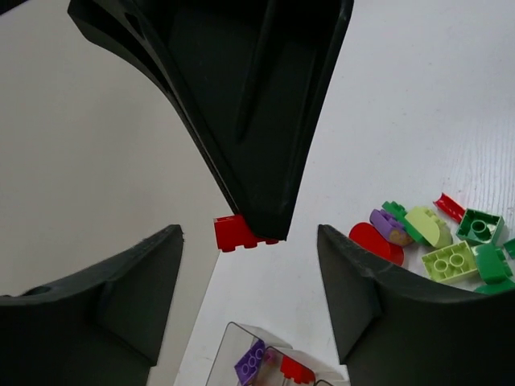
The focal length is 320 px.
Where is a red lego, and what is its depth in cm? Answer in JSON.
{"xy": [233, 233], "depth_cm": 11.3}
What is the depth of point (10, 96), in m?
0.37
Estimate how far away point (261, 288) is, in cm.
50.3
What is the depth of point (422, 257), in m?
0.34
